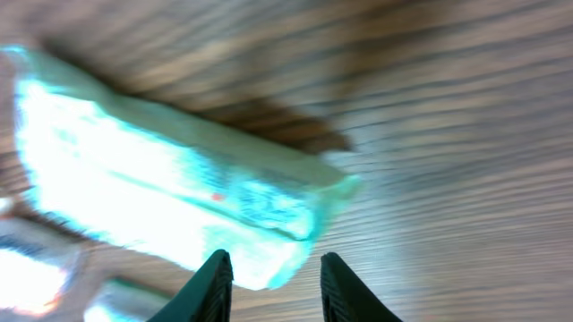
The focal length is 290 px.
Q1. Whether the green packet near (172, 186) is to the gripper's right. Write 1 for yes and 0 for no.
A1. 0

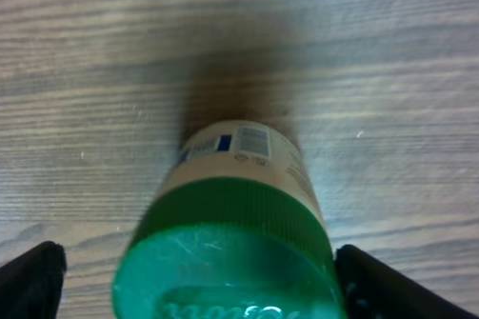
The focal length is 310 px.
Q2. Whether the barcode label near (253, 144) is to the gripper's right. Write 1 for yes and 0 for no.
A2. 1

